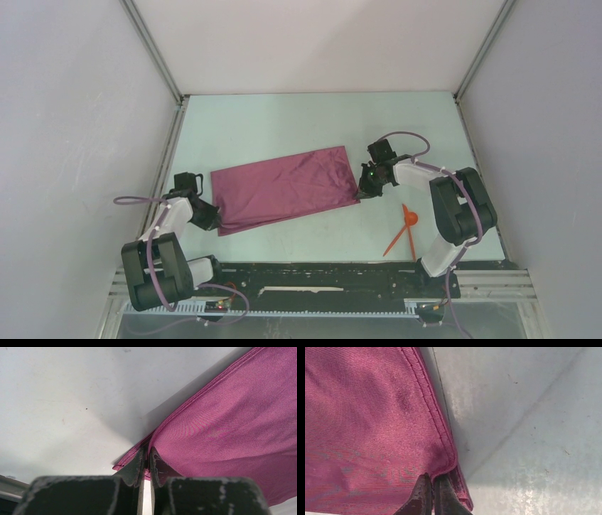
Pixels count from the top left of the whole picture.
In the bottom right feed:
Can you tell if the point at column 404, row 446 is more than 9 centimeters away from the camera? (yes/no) Yes.
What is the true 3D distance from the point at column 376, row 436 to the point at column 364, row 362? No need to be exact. 4 centimeters.
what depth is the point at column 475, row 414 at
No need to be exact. 12 centimeters.
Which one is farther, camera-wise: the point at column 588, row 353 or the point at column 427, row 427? The point at column 427, row 427.
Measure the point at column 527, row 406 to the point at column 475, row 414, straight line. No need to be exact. 2 centimeters.
